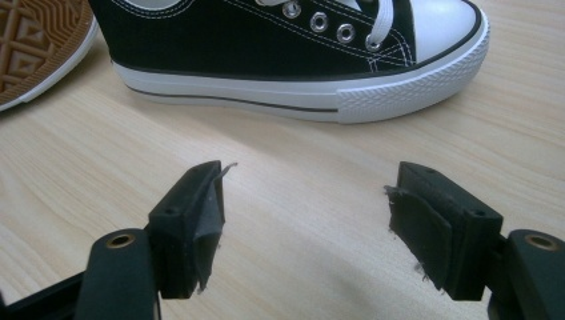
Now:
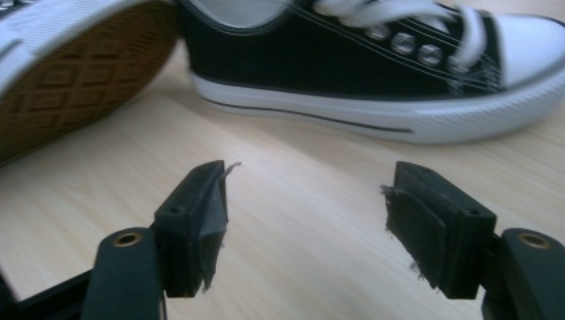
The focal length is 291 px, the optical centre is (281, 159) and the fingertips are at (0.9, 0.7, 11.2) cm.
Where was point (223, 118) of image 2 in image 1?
[151, 108]
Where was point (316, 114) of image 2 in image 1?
[244, 98]
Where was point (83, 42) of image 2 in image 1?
out of view
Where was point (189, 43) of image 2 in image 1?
[105, 29]
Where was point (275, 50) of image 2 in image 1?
[193, 32]
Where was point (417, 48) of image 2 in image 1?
[331, 26]
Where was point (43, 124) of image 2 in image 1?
out of view
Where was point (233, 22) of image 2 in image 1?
[148, 4]
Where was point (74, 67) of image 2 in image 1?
out of view
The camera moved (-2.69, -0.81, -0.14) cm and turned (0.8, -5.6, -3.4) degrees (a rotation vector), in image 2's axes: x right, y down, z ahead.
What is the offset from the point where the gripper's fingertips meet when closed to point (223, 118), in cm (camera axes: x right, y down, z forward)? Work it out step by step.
In image 1: (151, 108)
Lens distortion: small
With the camera's turn undone = (151, 108) rotated by (-0.8, 5.6, 3.4) degrees = (187, 107)
Parallax in x = 187 - 223 = -36 px
Pixels from centre = 187 - 281 = -94 px
Depth = (focal length * move right - pixels from centre * move ahead) / parallax = (291 * (-2.69) - (-94) * (-0.14)) / (-36) = (-782.79 - 13.16) / (-36) = -795.95 / (-36) = 22.1 cm
Right of the camera = (x - centre x) * depth / focal length = (223 - 281) * 22.1 / 291 = -4.4 cm
Down from the camera = (y - centre y) * depth / focal length = (118 - 159) * 22.1 / 291 = -3.1 cm
Offset = (right, down, depth) - fingertips = (-4.4, -3.1, 22.1) - (0.9, 0.7, 11.2) = (-5.3, -3.8, 10.9) cm
Would the fingertips close on that exact spot? no
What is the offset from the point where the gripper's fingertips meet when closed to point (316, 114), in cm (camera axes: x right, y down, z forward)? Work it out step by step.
In image 1: (244, 98)
Lens distortion: small
With the camera's turn undone = (244, 98) rotated by (-0.8, 5.6, 3.4) degrees = (276, 101)
Parallax in x = 276 - 316 = -40 px
Pixels from centre = 276 - 281 = -5 px
Depth = (focal length * move right - pixels from centre * move ahead) / parallax = (291 * (-2.69) - (-5) * (-0.14)) / (-40) = (-782.79 - 0.7) / (-40) = -783.49 / (-40) = 19.6 cm
Right of the camera = (x - centre x) * depth / focal length = (316 - 281) * 19.6 / 291 = 2.4 cm
Down from the camera = (y - centre y) * depth / focal length = (114 - 159) * 19.6 / 291 = -3.0 cm
Offset = (right, down, depth) - fingertips = (2.4, -3.0, 19.6) - (0.9, 0.7, 11.2) = (1.5, -3.7, 8.4) cm
Would the fingertips close on that exact spot? no
